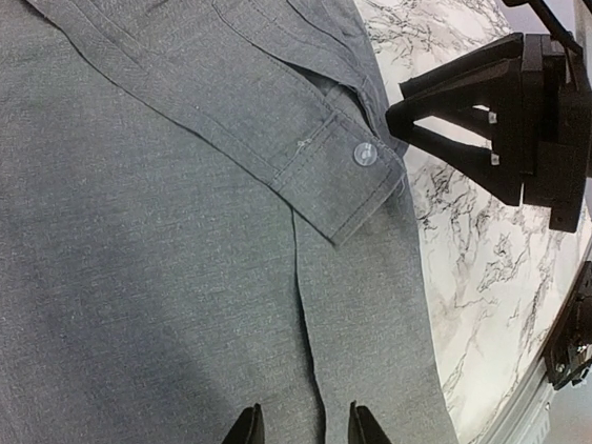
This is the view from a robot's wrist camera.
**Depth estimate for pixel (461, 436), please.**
223 mm.

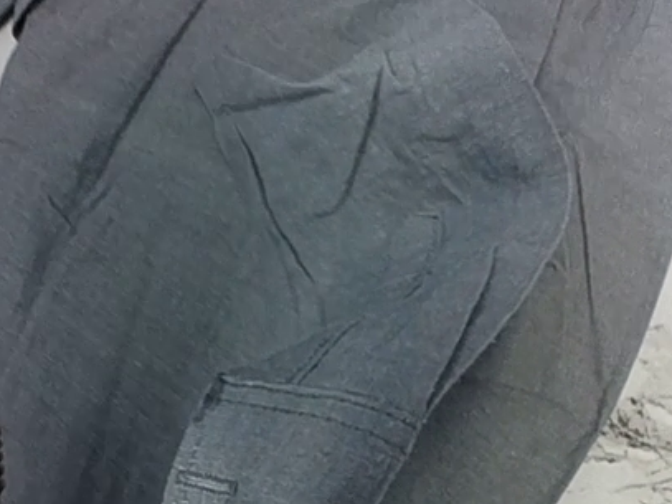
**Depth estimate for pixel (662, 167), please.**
237 mm.

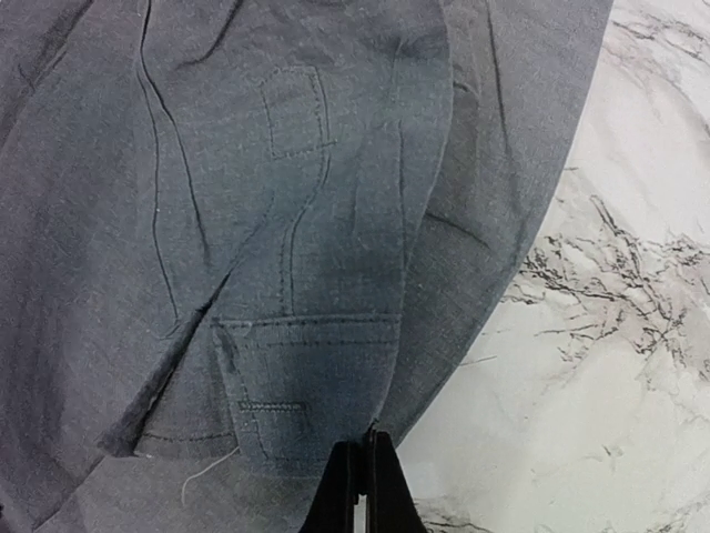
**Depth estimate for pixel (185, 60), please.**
148 mm.

